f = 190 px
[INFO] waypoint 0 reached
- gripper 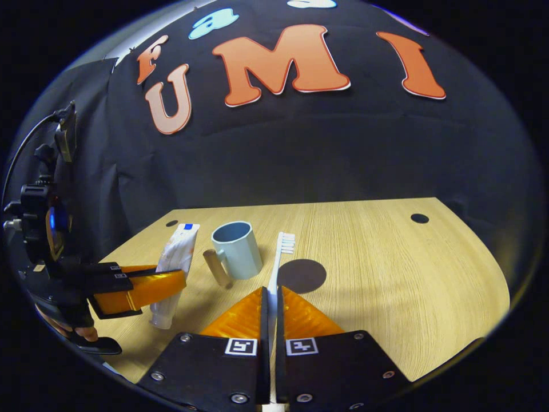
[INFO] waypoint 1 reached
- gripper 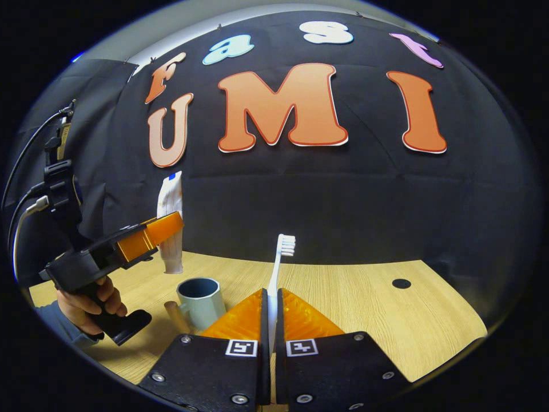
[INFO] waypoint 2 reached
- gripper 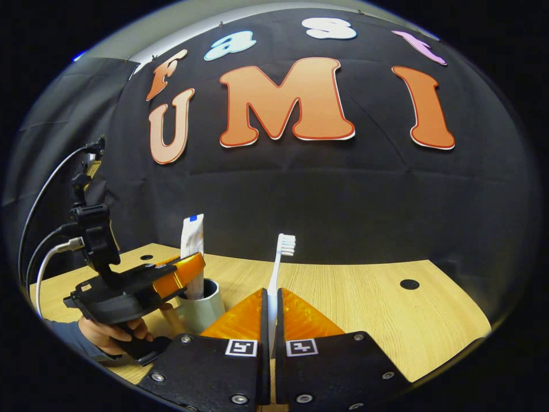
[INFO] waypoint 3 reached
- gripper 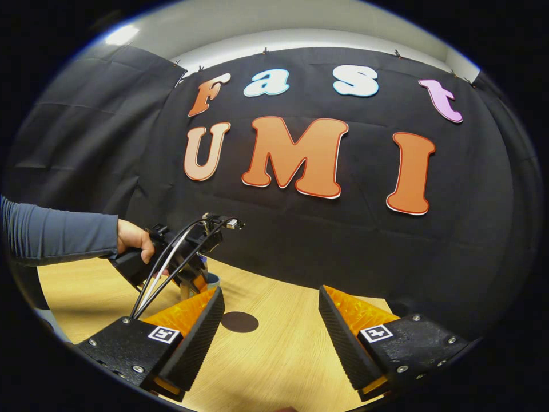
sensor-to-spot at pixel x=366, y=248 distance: 0.512 metres
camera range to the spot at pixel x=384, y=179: 0.475 metres
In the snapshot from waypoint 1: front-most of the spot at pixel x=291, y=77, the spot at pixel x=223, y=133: the spot at pixel x=291, y=77
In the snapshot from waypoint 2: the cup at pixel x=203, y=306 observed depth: 0.201 metres
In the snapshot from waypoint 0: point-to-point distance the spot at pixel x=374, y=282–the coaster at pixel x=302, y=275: 0.127 metres
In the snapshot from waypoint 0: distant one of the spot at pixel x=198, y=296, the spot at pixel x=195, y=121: the spot at pixel x=195, y=121
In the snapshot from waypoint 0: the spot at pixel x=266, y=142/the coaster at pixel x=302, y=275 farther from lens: the spot at pixel x=266, y=142
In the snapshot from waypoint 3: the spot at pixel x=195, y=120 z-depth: 0.795 metres
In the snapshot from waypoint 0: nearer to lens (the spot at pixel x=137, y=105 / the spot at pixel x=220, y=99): the spot at pixel x=220, y=99
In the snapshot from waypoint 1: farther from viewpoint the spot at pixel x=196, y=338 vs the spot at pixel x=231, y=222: the spot at pixel x=231, y=222
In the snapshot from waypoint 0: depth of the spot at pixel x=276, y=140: 0.490 metres
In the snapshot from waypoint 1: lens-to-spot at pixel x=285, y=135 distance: 0.435 metres
